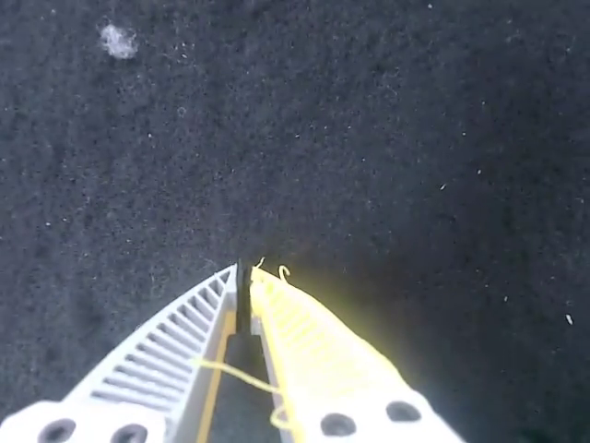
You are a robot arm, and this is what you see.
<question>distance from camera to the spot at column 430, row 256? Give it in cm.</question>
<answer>~13.5 cm</answer>
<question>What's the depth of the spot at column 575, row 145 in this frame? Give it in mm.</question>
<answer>~137 mm</answer>
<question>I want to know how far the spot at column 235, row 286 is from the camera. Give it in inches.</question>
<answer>~4.7 in</answer>
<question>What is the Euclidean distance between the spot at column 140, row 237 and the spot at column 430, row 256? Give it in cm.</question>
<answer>~9.3 cm</answer>
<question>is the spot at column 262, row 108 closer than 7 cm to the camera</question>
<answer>no</answer>
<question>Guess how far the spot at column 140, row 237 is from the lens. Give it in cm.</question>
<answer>~13.5 cm</answer>
